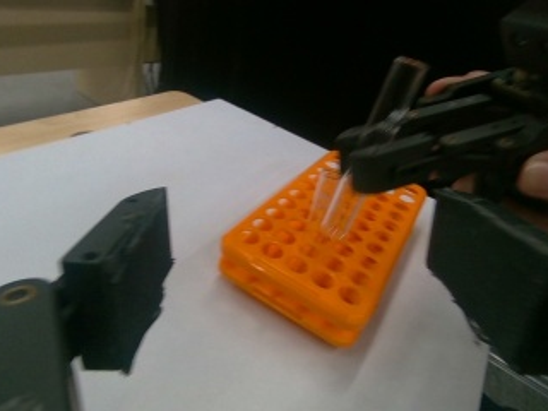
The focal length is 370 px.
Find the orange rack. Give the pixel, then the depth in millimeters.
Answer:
(302, 264), 291 millimeters

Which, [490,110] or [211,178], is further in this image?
[211,178]

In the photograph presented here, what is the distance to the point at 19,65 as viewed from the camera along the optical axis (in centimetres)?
139.3

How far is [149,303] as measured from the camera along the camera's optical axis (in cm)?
7.9

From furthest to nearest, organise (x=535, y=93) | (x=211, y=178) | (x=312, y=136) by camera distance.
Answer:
(x=312, y=136) > (x=211, y=178) > (x=535, y=93)

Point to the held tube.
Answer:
[338, 196]

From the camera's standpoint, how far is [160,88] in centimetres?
151.6

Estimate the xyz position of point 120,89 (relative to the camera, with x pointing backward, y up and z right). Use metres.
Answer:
(-1.869, 0.591, -0.785)

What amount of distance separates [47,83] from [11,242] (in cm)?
229.1

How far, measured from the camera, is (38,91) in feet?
6.700

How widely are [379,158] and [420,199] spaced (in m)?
0.257

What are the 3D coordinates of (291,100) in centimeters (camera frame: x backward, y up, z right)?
(-128.8, 36.4, 6.1)

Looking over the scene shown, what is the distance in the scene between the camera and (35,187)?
362mm

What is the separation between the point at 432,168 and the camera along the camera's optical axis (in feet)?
0.581

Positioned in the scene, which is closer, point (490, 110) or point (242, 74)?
point (490, 110)

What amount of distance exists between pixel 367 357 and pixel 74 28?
1.706m

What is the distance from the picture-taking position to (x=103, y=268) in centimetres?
6.2

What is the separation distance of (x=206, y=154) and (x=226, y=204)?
0.357 feet

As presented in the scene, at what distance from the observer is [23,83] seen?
208.1 centimetres
